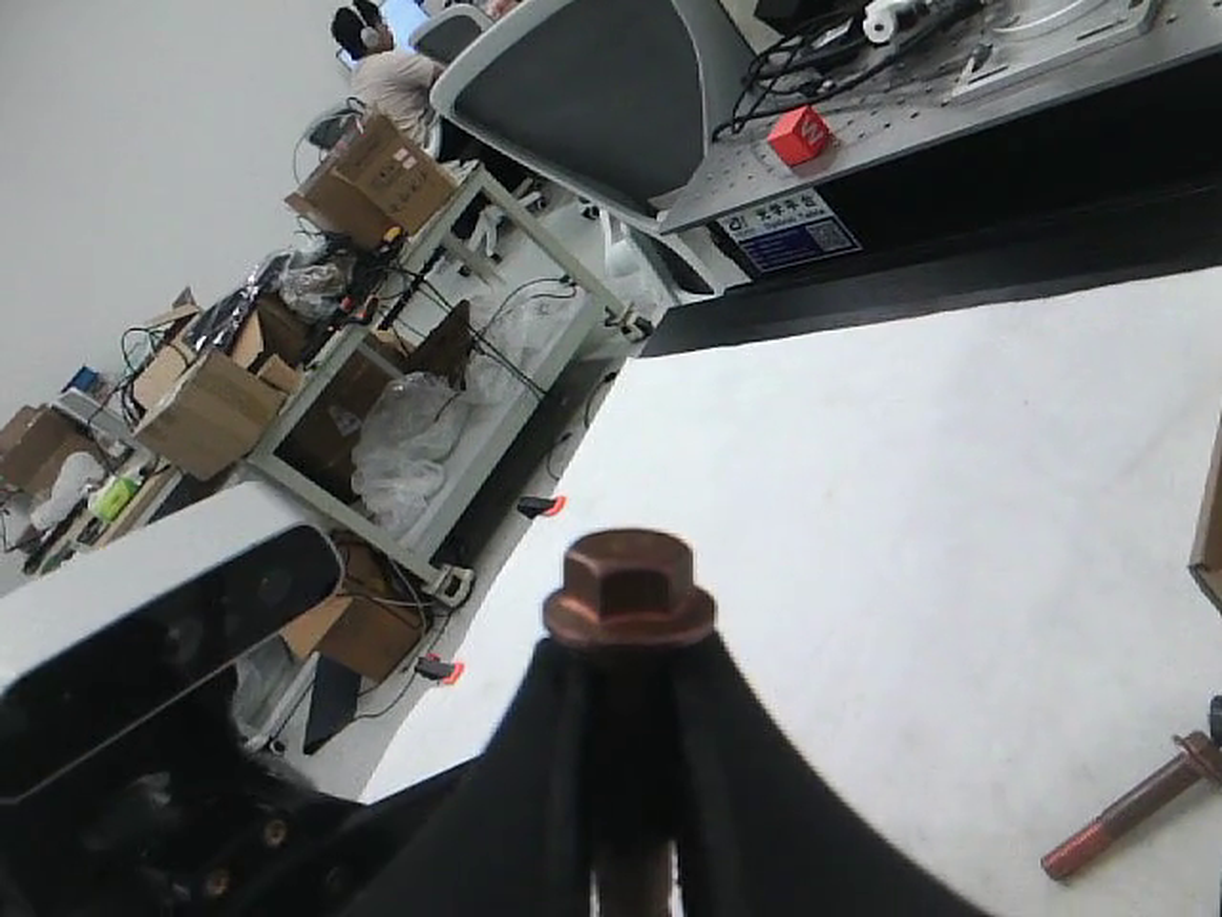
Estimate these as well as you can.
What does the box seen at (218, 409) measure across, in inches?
6.4 inches

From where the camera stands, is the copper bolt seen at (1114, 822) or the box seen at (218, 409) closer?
the copper bolt

